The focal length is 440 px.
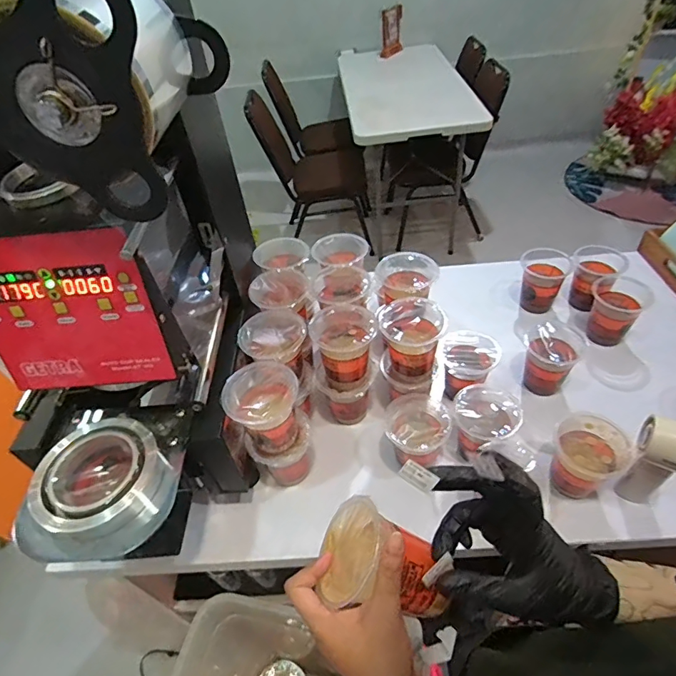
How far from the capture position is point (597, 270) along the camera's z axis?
80.5 cm

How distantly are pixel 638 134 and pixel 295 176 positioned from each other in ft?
5.700

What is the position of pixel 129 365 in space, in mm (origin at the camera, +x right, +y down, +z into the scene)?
(-224, 29, 479)

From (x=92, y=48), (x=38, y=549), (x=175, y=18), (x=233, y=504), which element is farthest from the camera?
(x=233, y=504)

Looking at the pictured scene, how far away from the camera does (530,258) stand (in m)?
0.859

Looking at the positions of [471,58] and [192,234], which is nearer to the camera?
[192,234]

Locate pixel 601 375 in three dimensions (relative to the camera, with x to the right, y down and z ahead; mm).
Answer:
(438, 63, 732)

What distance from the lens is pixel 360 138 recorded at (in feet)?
6.212

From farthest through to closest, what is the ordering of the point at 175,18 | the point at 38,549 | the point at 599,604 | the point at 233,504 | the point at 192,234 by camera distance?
the point at 233,504 > the point at 192,234 > the point at 38,549 > the point at 175,18 > the point at 599,604

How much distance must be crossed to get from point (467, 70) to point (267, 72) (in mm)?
1064

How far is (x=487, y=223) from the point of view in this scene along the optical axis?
241.3 cm

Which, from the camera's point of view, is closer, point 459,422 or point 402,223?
point 459,422

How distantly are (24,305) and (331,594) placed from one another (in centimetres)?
39.9

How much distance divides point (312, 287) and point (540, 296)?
435 mm

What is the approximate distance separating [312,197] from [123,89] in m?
2.114

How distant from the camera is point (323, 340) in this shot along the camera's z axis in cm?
58.7

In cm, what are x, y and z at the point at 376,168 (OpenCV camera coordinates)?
(19.3, -84.8, 222.9)

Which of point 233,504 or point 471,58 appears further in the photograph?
point 471,58

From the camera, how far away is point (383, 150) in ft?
6.902

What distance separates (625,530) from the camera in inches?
22.86

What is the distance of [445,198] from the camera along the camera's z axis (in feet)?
7.106

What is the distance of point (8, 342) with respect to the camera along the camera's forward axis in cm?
46.4

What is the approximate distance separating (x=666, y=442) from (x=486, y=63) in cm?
226.3
